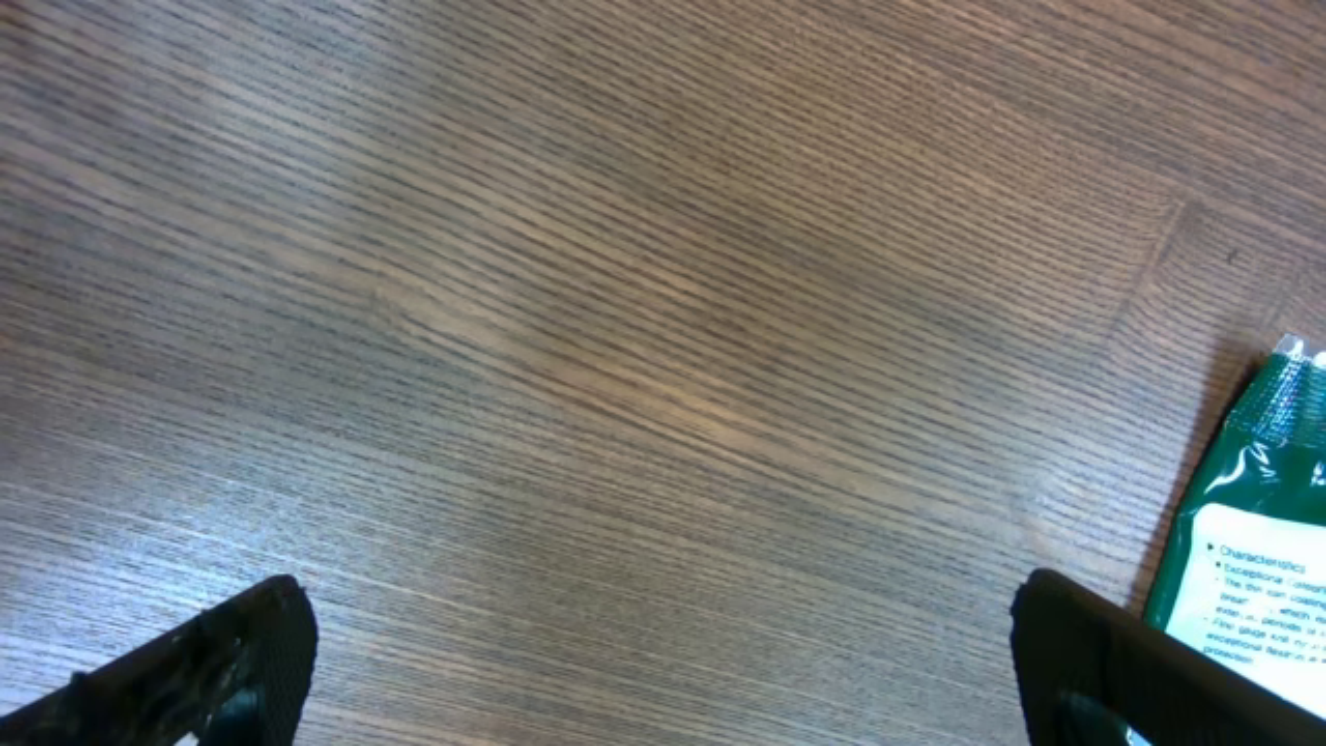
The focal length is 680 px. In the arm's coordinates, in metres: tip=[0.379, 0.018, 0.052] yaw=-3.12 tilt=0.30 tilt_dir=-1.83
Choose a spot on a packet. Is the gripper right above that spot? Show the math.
Packet: at (1235, 601)
Spot straight below the gripper: (639, 472)
Error right in the image ≈ 0.163 m
Error up in the image ≈ -0.041 m
Image right, in the arm's axes = (cos(yaw), sin(yaw)) = (cos(-3.12), sin(-3.12)) = (-1.000, -0.022)
Image up, in the arm's axes = (-sin(yaw), cos(yaw)) = (0.022, -1.000)
Move = error right × image right + error up × image up = 0.163 × (-1.000, -0.022) + (-0.041) × (0.022, -1.000) = (-0.164, 0.037) m
Goal = tip + move = (0.379, 0.018) + (-0.164, 0.037) = (0.215, 0.055) m
Distance to move = √((-0.164)² + 0.037²) = 0.168 m
Lined up (within 0.02 m)? 0.168 ≥ 0.02, so no
